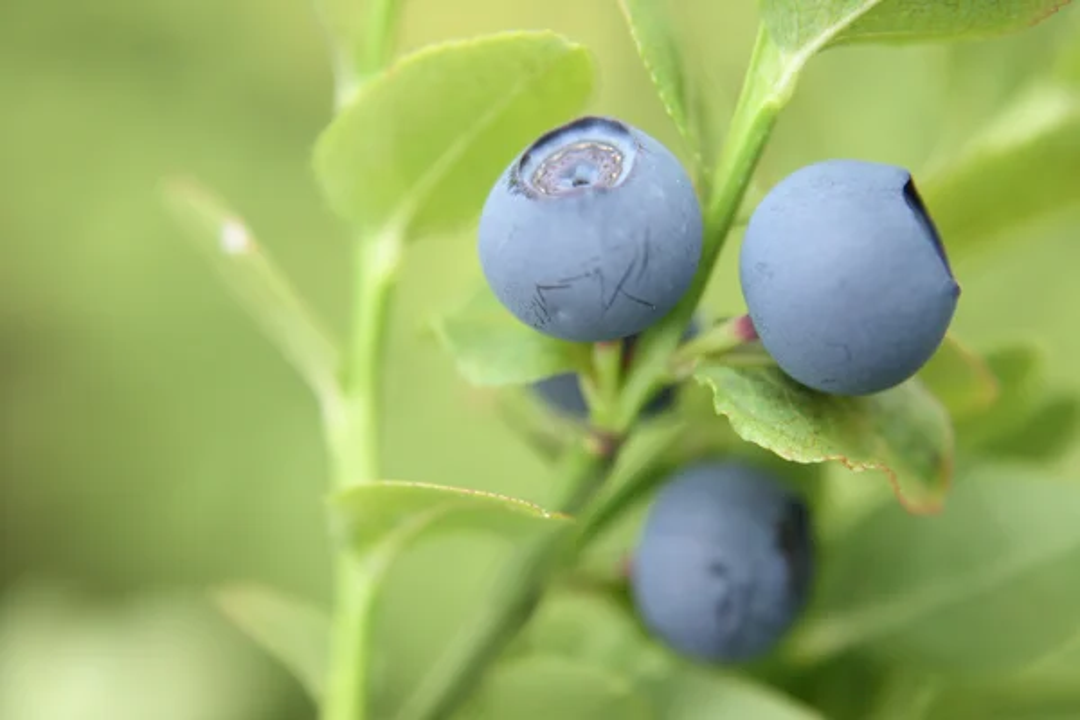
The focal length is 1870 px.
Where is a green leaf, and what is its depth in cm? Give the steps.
Location: (445, 130)
Endpoints: (330, 202), (582, 47)
Apparent span = √((582 - 330)² + (202 - 47)²) = 296 px
True span ≈ 1.1 cm
Distance from the camera = focal length · true span / apparent span = 1870 · 1.1 / 296 = 6.9 cm
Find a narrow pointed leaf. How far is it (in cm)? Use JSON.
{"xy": [843, 429], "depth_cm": 6.7}
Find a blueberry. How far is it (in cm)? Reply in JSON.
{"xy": [846, 278], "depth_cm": 6.1}
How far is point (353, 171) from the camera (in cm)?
7.4
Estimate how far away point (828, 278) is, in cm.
6.1
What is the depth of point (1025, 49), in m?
0.09
